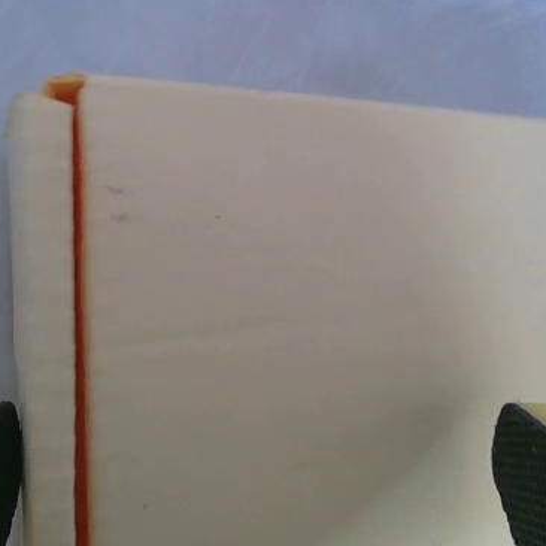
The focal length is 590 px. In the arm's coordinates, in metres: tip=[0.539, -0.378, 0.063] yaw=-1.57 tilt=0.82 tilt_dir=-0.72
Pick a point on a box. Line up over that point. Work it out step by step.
Box: at (382, 302)
Where the gripper would land: (259, 435)
Gap right in the image ≈ 0.023 m
Gap up in the image ≈ 0.021 m
Image right, in the arm's axes = (cos(yaw), sin(yaw)) = (cos(-1.57), sin(-1.57)) = (0.001, -1.000)
Image up, in the arm's axes = (-sin(yaw), cos(yaw)) = (1.000, 0.001)
Move = gap right · image right + gap up · image up = 0.023 · (0.001, -1.000) + 0.021 · (1.000, 0.001) = (0.021, -0.023) m
Goal = tip + move = (0.539, -0.378) + (0.021, -0.023) = (0.560, -0.401) m
Length of the move = √(0.021² + (-0.023)²) = 0.031 m
Lined up before moving (within 0.02 m)? 0.031 ≥ 0.02, so no
